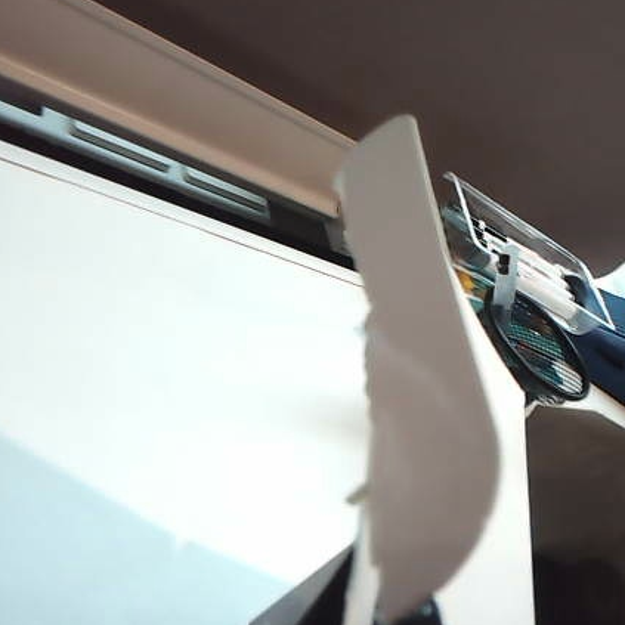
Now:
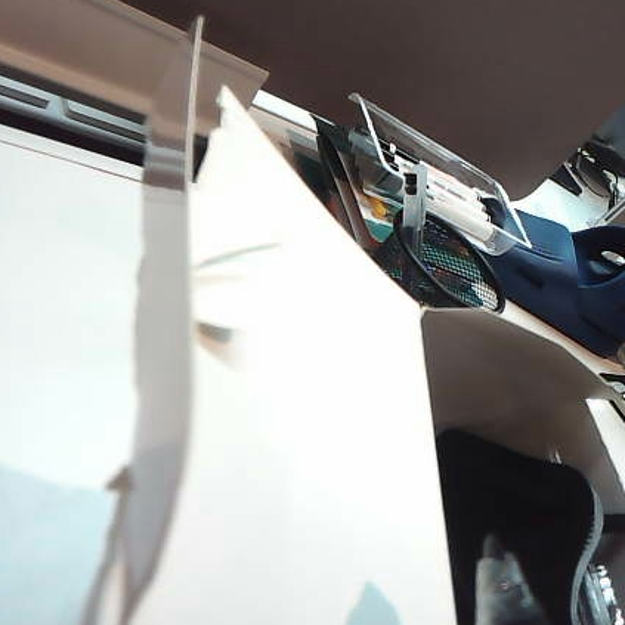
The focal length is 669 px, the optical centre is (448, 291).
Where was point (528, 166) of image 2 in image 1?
[611, 246]
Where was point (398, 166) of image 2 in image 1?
[487, 242]
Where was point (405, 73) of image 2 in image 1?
[498, 154]
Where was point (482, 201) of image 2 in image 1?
[565, 279]
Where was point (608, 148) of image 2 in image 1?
out of view
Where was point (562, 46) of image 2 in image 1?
out of view
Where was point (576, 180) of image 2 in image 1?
out of view
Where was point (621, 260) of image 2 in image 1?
out of view
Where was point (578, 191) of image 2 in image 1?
out of view
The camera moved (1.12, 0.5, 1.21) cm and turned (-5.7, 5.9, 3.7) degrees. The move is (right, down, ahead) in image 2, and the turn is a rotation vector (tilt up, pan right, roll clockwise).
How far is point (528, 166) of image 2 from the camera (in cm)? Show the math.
In image 1: (611, 246)
Lens distortion: small
With the camera's turn undone = (611, 246) rotated by (5.7, -5.9, -3.7) degrees = (536, 172)
Disparity in x = 536 - 528 = 8 px, too small to triangulate
Depth: about 81.2 cm
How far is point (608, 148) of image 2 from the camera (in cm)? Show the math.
In image 1: out of view, so can't triangulate
Depth: about 143.5 cm
